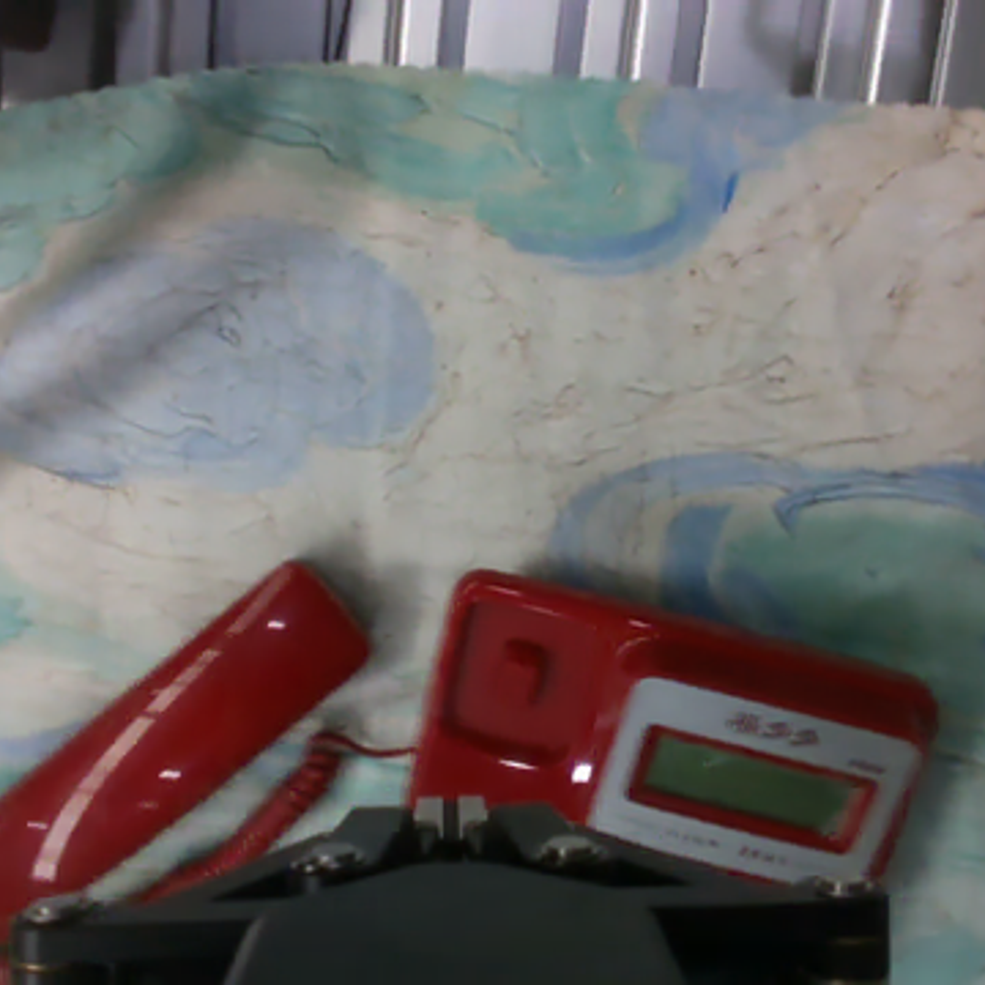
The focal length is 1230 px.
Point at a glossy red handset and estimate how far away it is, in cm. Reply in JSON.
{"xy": [140, 767], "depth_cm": 42.9}
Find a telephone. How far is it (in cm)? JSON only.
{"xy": [723, 742], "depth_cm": 39.1}
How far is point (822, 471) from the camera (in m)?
0.432
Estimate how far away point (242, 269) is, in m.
0.420
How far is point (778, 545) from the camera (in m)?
0.438
